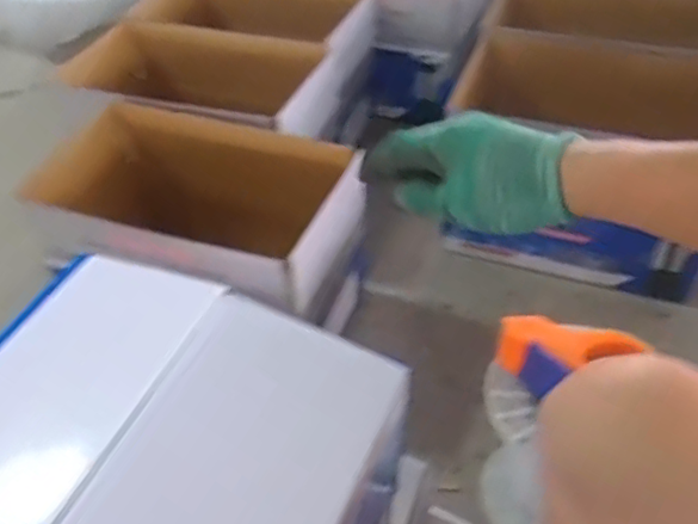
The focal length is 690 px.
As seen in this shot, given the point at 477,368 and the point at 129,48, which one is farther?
the point at 129,48

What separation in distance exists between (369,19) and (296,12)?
16.4cm

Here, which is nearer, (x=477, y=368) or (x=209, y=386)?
(x=209, y=386)

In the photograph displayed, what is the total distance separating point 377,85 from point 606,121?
0.45m

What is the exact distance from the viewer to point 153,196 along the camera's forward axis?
110.7 centimetres

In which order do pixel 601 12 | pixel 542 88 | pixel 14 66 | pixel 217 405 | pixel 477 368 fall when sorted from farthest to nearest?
pixel 14 66, pixel 601 12, pixel 542 88, pixel 477 368, pixel 217 405

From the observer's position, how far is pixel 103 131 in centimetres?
105.6

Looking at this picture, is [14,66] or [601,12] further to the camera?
[14,66]

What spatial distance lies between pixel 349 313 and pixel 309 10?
2.046ft

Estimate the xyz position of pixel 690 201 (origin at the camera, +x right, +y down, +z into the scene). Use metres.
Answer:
(0.188, -0.034, 0.381)

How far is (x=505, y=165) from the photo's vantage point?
1.388 ft

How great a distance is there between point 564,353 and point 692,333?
0.45 meters

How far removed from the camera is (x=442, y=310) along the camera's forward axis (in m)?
1.07

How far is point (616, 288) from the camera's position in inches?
42.69

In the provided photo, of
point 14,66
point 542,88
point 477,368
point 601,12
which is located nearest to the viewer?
point 477,368

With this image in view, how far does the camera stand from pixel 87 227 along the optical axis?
0.85 metres

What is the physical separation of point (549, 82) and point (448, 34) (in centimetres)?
22.3

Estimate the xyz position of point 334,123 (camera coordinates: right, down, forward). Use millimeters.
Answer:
(-25, -238, 1190)

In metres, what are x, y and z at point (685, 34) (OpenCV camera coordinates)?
(0.612, -0.415, 1.258)

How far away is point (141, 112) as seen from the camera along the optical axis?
101.3 centimetres

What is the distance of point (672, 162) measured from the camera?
38.7 cm

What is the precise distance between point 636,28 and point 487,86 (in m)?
0.34

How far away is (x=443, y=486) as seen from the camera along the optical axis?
87.9 centimetres
